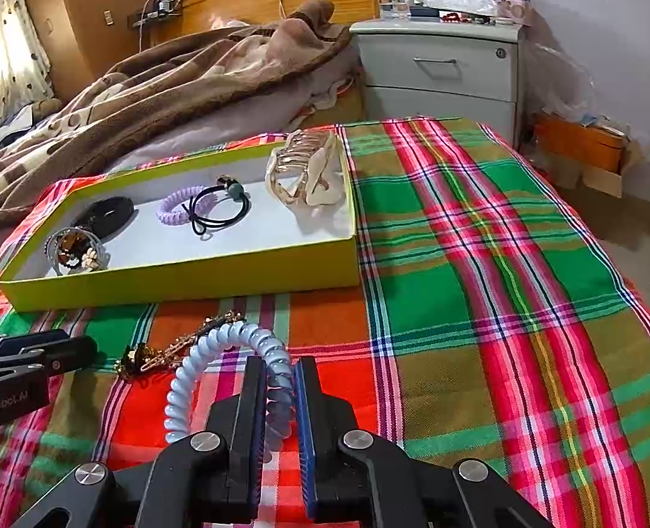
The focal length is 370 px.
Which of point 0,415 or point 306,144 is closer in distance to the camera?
point 0,415

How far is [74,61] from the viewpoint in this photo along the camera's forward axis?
1507mm

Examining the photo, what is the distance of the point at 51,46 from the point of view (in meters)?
1.540

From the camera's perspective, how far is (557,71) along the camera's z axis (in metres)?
0.793

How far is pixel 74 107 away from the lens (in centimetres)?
102.5

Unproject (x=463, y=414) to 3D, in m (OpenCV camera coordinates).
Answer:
(0.061, 0.063, 0.143)

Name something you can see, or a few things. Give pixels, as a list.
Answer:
- pale blue spiral hair tie [183, 389]

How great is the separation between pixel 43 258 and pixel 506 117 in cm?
86.7

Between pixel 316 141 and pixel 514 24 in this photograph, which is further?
pixel 514 24

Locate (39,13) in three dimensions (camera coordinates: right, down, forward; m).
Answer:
(-1.684, -1.606, 1.384)

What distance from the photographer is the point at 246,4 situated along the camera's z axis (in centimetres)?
127.3

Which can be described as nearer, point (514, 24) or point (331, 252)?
point (331, 252)

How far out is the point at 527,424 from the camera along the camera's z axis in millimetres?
133

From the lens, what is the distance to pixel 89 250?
0.790 feet

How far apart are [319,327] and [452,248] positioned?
98 mm

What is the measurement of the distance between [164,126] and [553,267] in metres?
0.603

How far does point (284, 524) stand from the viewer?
0.116 m

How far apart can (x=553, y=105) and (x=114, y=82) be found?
1.475 m
